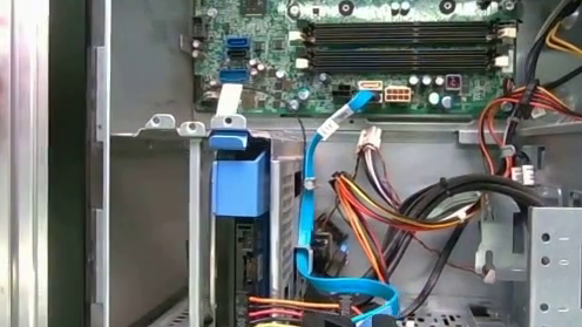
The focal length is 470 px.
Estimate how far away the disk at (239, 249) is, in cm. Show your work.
True size ≈ 2.7 cm
Endpoints: (212, 249), (268, 249)
Apparent size = 268 - 212 = 56 px
Distance from the camera = focal length · true size / apparent size = 470 · 2.7 / 56 = 22.7 cm
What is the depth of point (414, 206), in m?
0.31
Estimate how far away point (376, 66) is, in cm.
34.5
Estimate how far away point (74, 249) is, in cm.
21.3
